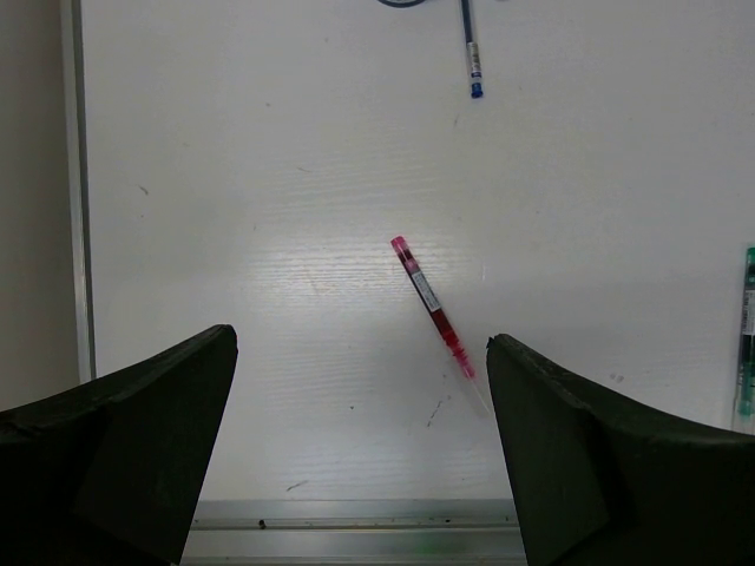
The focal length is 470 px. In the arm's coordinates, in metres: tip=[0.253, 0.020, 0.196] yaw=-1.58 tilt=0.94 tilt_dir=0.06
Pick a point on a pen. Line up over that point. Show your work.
Pen: pixel (746, 380)
Where the gripper would land: (396, 324)
Error right in the image ≈ 0.233 m
Error up in the image ≈ -0.036 m
Image right, in the arm's axes = (cos(yaw), sin(yaw)) = (cos(-1.58), sin(-1.58)) = (-0.009, -1.000)
Image up, in the arm's axes = (-sin(yaw), cos(yaw)) = (1.000, -0.009)
Move = error right × image right + error up × image up = 0.233 × (-0.009, -1.000) + (-0.036) × (1.000, -0.009) = (-0.038, -0.233) m
Target = tip + move = (0.253, 0.020) + (-0.038, -0.233) = (0.215, -0.213) m
Length of the move = √((-0.038)² + (-0.233)²) = 0.236 m
Lined up already (within 0.02 m)? 0.236 ≥ 0.02, so no
